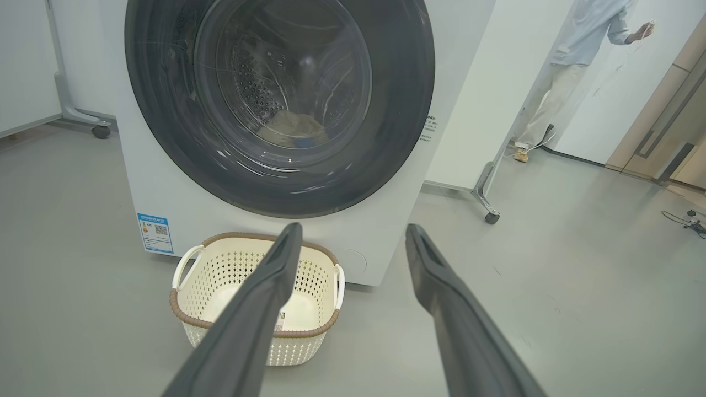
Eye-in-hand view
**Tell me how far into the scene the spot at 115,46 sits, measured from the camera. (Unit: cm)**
About 38.8 cm.

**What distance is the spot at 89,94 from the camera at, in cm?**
About 100.2 cm.

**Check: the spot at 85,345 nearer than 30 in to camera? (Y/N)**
Y.

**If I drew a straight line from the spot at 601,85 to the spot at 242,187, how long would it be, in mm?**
About 3830 mm.

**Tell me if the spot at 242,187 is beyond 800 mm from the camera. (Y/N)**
N.

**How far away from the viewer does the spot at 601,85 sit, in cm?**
About 275.5 cm.

